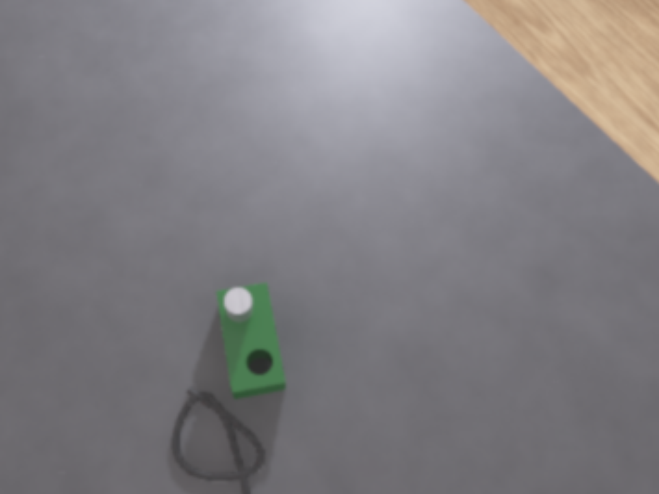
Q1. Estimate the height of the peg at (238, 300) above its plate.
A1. 2.3cm

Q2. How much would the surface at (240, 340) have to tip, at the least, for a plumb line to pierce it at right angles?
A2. 0°

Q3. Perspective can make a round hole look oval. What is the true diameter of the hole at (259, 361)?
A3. 2.2cm

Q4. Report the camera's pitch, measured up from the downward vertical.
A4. 23°

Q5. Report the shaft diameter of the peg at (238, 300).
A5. 2.2cm

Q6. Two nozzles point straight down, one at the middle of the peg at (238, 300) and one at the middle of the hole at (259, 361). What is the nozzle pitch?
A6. 4.7cm

